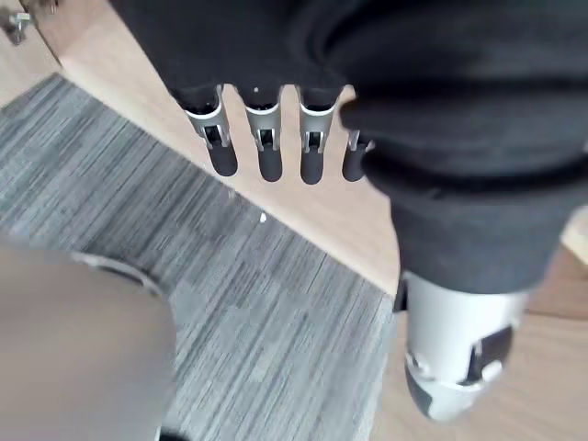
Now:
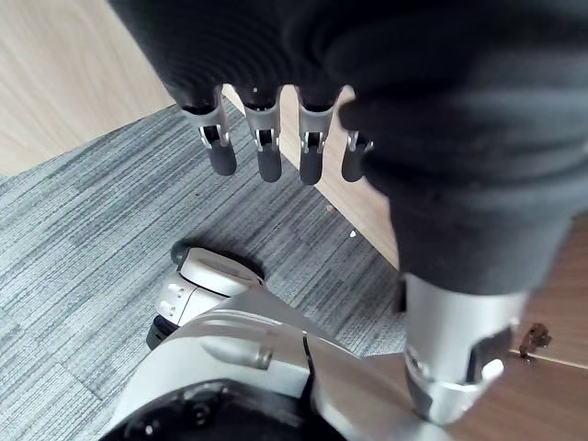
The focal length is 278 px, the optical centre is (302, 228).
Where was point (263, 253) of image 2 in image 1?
[162, 261]
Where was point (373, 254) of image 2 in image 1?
[289, 235]
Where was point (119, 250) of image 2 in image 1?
out of view
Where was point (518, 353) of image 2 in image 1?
hidden
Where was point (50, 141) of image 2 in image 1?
out of view
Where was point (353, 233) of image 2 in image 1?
[263, 217]
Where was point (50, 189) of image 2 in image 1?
out of view
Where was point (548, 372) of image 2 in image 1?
hidden
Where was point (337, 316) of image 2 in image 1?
[261, 307]
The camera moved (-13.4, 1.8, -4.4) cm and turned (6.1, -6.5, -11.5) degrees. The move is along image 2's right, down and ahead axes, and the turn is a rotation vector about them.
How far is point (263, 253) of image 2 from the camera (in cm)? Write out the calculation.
Same point in image 1: (162, 261)
Lens distortion: small
With the camera's turn undone = (162, 261) rotated by (-6.1, 6.5, 11.5) degrees = (191, 264)
Shift in x = 191 - 263 = -72 px
Pixels from centre = 191 - 302 = -111 px
Depth = (focal length · move right - pixels from centre · move ahead) / shift = (278 · (-13.4) - (-111) · (-4.4)) / (-72) = (-3725.2 - 488.4) / (-72) = -4213.6 / (-72) = 58.5 cm
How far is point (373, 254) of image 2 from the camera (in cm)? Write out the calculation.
Same point in image 1: (289, 235)
Lens distortion: small
With the camera's turn undone = (289, 235) rotated by (-6.1, 6.5, 11.5) degrees = (316, 265)
Shift in x = 316 - 373 = -57 px
Pixels from centre = 316 - 302 = 14 px
Depth = (focal length · move right - pixels from centre · move ahead) / shift = (278 · (-13.4) - 14 · (-4.4)) / (-57) = (-3725.2 - (-61.6)) / (-57) = -3663.6 / (-57) = 64.3 cm
